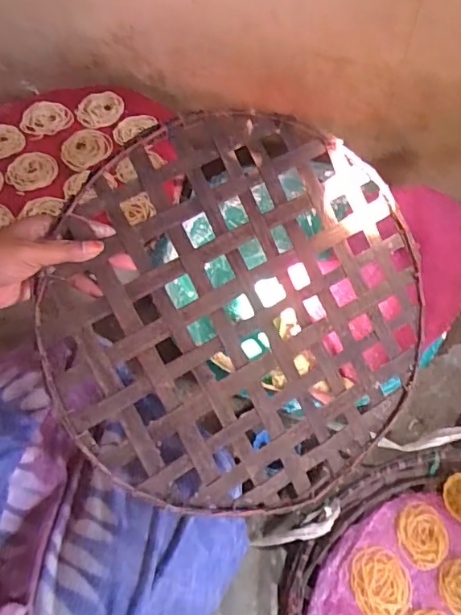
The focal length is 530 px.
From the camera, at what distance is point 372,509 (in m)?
0.705

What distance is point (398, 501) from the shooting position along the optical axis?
0.711 m

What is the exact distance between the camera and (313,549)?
2.221 feet

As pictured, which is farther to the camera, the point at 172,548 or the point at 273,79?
the point at 273,79

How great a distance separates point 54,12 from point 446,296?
731 mm

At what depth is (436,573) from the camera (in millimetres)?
670

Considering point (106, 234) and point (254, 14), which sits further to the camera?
point (254, 14)

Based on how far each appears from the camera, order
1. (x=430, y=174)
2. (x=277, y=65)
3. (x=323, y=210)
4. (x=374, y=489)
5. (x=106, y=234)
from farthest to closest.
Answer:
(x=430, y=174)
(x=277, y=65)
(x=374, y=489)
(x=323, y=210)
(x=106, y=234)

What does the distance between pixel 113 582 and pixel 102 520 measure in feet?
0.210

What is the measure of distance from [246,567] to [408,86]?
745 mm

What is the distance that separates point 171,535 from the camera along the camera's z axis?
1.789 feet

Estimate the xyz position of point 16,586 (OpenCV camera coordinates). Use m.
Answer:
(-0.197, 0.256, 0.519)

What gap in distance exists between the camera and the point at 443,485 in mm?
719

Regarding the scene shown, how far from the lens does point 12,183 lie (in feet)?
2.380

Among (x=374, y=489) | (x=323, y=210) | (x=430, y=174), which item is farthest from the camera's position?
(x=430, y=174)

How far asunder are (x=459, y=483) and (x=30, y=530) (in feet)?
1.738

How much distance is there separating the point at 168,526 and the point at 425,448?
346 mm

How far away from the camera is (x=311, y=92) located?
2.860ft

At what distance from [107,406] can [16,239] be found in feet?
0.533

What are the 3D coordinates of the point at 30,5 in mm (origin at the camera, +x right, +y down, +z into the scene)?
(-307, -466, 795)

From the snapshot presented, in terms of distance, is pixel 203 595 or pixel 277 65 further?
pixel 277 65

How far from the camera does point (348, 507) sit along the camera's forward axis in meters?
0.699

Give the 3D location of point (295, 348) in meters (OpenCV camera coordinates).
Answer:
(0.066, 0.041, 0.530)
